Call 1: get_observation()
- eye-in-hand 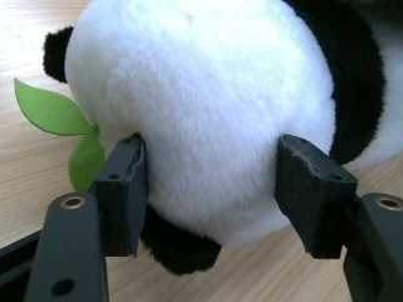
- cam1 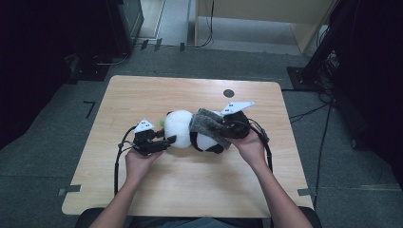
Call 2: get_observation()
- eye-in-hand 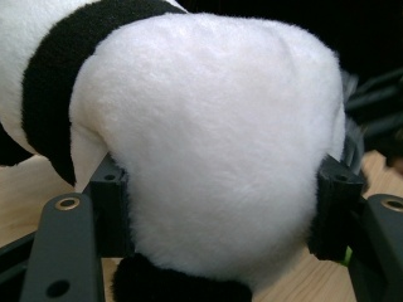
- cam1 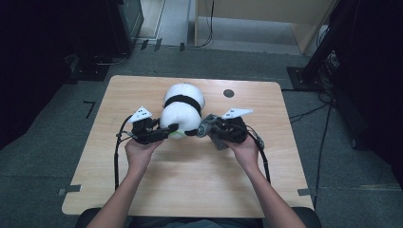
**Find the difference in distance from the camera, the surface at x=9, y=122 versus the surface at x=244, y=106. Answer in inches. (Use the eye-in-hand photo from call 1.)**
My estimate is 2.8 inches.

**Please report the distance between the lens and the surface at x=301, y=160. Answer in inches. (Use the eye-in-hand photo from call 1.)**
3.2 inches, roughly.

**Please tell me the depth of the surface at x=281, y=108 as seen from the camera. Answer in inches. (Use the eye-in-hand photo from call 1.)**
It's roughly 3.8 inches from the lens.

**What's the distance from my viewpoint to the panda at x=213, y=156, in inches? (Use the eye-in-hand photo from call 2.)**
The depth is 2.9 inches.

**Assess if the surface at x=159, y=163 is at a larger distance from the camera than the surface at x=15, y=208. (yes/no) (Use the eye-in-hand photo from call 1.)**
No.

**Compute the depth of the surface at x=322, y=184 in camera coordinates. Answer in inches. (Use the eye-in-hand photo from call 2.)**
The surface at x=322, y=184 sits about 3.1 inches away.

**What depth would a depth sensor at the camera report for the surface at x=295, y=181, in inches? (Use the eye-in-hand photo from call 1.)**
About 3.3 inches from the camera.

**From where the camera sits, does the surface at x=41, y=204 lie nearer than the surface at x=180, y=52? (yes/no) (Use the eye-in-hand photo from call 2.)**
No.

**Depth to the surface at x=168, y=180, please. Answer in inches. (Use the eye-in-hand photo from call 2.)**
That's 3.0 inches.

